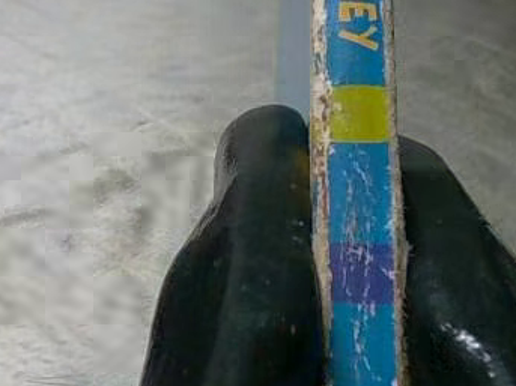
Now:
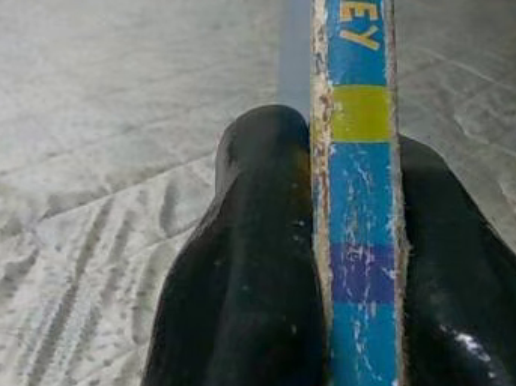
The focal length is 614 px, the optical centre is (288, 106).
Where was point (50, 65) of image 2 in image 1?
[107, 50]
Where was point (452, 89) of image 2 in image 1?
[465, 57]
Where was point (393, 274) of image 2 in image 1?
on the gripper
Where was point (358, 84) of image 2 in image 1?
moved
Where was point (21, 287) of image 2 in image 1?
[152, 228]
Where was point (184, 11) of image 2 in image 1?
[212, 0]
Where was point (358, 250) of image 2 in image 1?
moved
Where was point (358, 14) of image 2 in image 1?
moved
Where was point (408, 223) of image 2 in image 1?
on the gripper
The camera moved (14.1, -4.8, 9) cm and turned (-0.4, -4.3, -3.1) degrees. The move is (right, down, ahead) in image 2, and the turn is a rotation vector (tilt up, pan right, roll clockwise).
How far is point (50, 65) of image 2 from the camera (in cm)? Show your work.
In image 1: (107, 50)
Lens distortion: small
Without the rotation = (107, 50) rotated by (0.4, 4.3, 3.1) degrees = (159, 38)
Disparity in x = 159 − 50 = 109 px
Pixels from centre = 159 − 288 = -129 px
Depth = (focal length × move right − pixels from centre × move ahead) ÷ disparity = (614 × 14.1 − (-129) × 9) ÷ 109 = (8657.4 − (-1161)) ÷ 109 = 9818.4 ÷ 109 = 90.1 cm
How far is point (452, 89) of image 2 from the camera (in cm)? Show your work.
In image 1: (465, 57)
Lens distortion: small
Without the rotation = (465, 57) rotated by (0.4, 4.3, 3.1) degrees = (519, 63)
Disparity in x = 519 − 452 = 67 px
Pixels from centre = 519 − 288 = 231 px
Depth = (focal length × move right − pixels from centre × move ahead) ÷ disparity = (614 × 14.1 − 231 × 9) ÷ 67 = (8657.4 − 2079) ÷ 67 = 6578.4 ÷ 67 = 98.2 cm
